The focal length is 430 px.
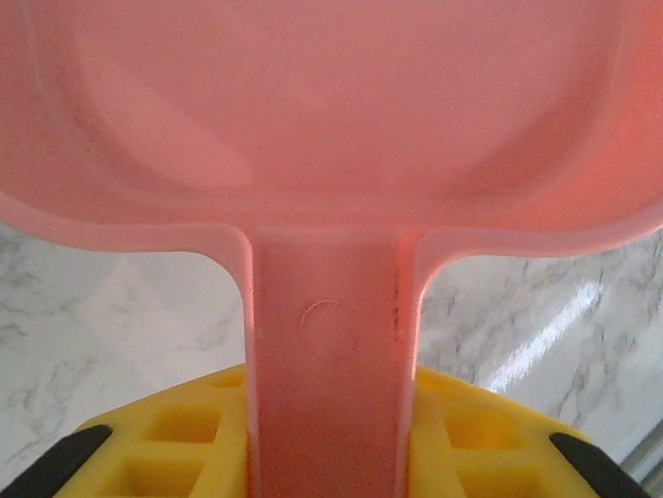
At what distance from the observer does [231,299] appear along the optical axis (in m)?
0.270

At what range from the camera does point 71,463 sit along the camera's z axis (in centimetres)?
6.2

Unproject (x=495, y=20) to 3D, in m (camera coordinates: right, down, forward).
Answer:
(0.033, -0.047, 0.087)

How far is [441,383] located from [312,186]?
0.048 m

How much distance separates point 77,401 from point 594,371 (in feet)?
1.071

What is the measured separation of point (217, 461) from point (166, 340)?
0.730ft

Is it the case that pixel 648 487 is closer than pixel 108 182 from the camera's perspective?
No

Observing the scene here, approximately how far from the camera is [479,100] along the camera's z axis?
0.294ft

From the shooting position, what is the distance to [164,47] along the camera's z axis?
0.280 ft

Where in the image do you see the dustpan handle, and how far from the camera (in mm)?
[328,363], 67 mm

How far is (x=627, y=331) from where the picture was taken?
0.898ft

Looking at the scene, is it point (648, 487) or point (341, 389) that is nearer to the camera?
point (341, 389)

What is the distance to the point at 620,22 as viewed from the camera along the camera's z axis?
8.5cm

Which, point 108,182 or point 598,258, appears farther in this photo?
point 598,258

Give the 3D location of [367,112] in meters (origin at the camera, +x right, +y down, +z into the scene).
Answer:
(0.007, -0.029, 0.090)

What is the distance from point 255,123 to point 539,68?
2.35 inches

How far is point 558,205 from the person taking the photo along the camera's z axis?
8.0cm

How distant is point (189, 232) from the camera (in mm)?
60
